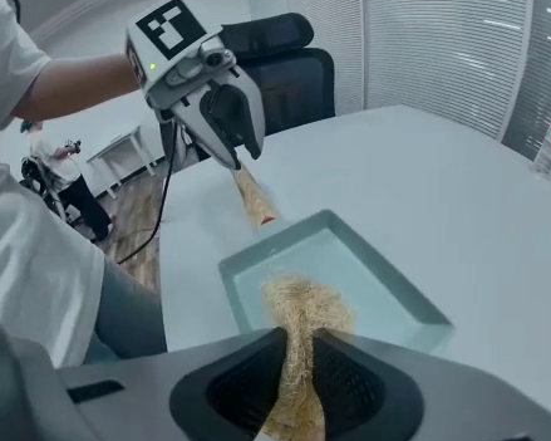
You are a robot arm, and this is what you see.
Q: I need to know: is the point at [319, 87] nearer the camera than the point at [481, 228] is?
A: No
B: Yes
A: A: No
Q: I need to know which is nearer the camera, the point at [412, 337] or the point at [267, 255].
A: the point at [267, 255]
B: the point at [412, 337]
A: B: the point at [412, 337]
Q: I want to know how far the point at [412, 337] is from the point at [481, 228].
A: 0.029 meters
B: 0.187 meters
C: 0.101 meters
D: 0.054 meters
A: B: 0.187 meters
